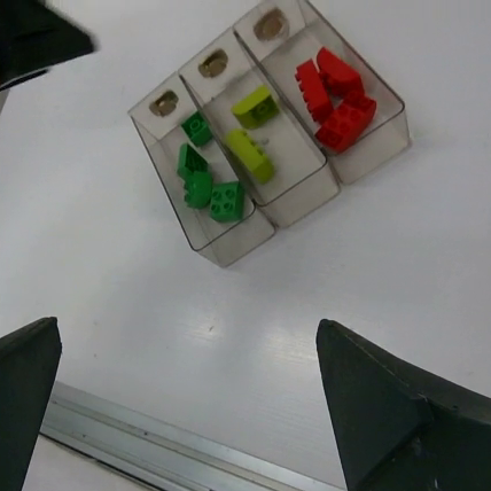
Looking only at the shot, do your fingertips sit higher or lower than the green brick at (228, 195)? Lower.
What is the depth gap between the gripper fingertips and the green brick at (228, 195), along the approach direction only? Roughly 302 millimetres.
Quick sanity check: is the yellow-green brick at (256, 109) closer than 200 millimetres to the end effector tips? No.
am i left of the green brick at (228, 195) Yes.
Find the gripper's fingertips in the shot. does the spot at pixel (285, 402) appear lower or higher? Lower.
